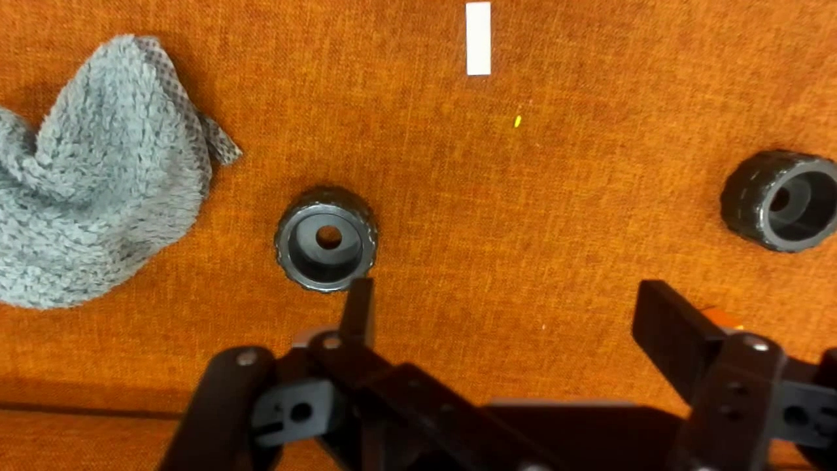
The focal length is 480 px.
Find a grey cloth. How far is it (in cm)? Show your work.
Position in the image: (106, 177)
Edges: (50, 111), (143, 263)
Span in pixels = √((143 − 50)² + (263 − 111)²) = 178 px
Real span ≈ 8.8 cm
Distance = focal length × real span / span in pixels = 480 × 8.8 / 178 = 23.7 cm
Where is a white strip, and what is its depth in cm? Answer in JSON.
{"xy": [478, 63], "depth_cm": 27.6}
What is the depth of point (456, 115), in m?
0.285
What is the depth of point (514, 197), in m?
0.303
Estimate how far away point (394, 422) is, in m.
0.089
